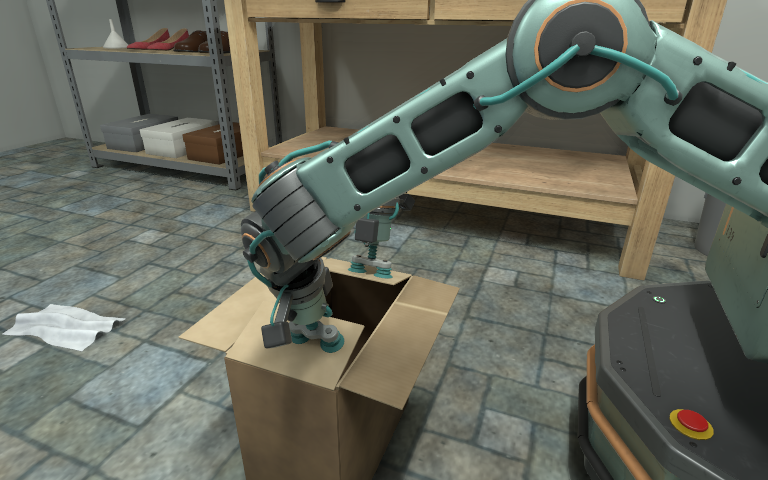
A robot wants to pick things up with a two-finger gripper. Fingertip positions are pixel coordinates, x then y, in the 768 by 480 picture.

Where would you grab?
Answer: [[667, 413], [716, 436]]

